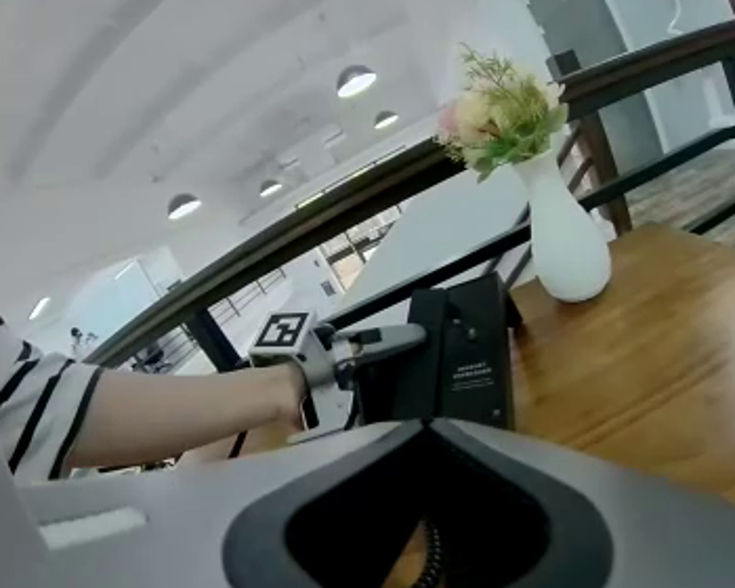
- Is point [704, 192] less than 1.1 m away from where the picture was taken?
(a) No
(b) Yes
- a
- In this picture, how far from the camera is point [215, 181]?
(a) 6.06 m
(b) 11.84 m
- a
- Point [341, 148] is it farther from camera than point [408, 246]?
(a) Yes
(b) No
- a
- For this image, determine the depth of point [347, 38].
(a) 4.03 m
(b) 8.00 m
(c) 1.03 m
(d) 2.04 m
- a
